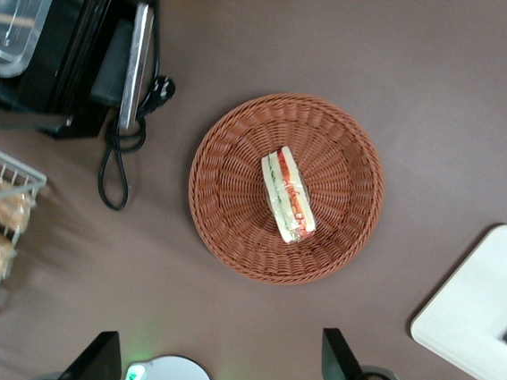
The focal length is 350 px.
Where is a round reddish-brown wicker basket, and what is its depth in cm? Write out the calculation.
Position in the image: (333, 152)
Endpoints: (189, 189), (383, 189)
Size in pixels = 383 - 189 = 194 px
True size ≈ 29.1 cm
Depth = focal length * true size / size in pixels = 350 * 29.1 / 194 = 52.5 cm
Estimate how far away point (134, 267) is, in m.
0.617
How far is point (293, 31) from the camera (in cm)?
51.6
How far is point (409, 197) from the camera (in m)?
0.582
